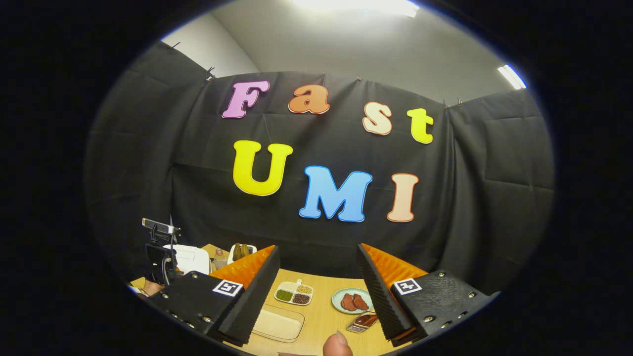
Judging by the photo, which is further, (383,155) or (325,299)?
(383,155)

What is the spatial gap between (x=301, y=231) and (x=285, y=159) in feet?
1.431

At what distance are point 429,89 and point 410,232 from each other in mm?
2850

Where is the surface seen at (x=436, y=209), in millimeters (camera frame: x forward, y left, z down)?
(781, -737, 206)

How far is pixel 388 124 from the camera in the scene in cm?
82.4

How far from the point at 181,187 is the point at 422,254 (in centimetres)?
166.9

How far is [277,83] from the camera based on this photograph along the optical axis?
79.2 centimetres

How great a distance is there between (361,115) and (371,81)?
13.69 inches

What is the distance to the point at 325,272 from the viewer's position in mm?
812

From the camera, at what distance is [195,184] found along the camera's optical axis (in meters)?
0.782

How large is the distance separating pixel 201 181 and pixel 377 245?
113.9 cm

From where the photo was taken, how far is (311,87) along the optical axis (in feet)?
2.627

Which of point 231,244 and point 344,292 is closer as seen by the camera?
point 344,292

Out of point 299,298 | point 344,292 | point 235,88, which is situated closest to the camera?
point 299,298

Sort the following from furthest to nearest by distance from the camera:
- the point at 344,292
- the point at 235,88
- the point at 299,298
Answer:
the point at 235,88
the point at 344,292
the point at 299,298

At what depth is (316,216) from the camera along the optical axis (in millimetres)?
816

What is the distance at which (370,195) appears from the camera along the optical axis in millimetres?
819

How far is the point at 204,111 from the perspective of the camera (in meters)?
0.778

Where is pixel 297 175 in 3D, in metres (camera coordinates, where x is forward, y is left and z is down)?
(0.810, 0.108, -0.032)

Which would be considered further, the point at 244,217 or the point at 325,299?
the point at 244,217

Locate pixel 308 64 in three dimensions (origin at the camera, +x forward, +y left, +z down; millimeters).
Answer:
(2003, 175, -2241)

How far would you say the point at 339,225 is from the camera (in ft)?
2.687

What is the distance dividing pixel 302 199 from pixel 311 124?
451 millimetres
